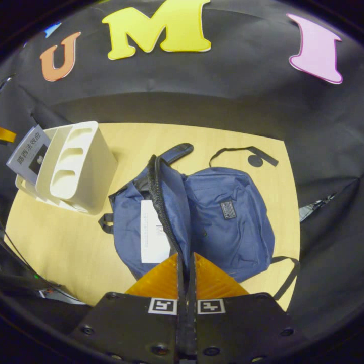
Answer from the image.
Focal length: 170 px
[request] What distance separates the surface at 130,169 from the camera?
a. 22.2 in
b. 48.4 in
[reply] a.
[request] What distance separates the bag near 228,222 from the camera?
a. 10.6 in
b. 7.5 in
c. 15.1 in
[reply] c.
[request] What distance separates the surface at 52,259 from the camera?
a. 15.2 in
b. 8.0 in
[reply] a.
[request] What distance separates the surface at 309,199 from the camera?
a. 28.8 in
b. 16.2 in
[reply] a.
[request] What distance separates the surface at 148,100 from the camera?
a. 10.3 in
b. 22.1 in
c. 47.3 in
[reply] b.
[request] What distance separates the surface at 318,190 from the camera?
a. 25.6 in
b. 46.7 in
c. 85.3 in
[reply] a.
